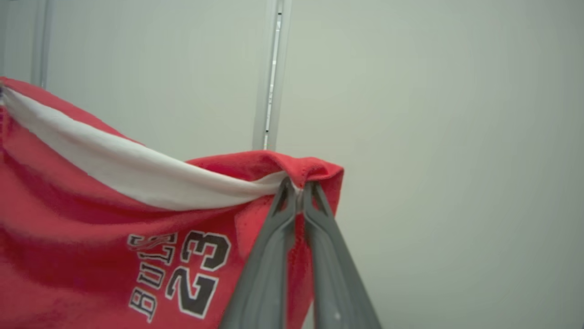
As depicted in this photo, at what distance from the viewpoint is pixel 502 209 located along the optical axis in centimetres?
60.2

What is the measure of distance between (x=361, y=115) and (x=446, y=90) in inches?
9.51

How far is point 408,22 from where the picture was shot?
63.8 centimetres

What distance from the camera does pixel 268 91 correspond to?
71.8 centimetres

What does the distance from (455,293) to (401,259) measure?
0.176 m

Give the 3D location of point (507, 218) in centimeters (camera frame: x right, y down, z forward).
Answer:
(59.4, 14.8, 60.0)

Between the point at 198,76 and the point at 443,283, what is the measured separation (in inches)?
39.19

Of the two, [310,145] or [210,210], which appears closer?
[210,210]

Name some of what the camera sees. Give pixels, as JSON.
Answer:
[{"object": "garment", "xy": [91, 205]}]

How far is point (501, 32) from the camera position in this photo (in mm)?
592

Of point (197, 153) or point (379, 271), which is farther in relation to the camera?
point (197, 153)

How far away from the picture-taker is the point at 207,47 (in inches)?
29.42

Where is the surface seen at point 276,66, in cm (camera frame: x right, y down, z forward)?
(-4.8, -30.8, 70.9)

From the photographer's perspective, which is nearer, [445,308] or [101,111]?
[445,308]

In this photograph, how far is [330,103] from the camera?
2.242ft

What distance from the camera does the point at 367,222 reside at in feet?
2.202

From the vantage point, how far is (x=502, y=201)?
0.602m

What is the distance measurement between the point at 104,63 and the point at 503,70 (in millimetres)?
1321
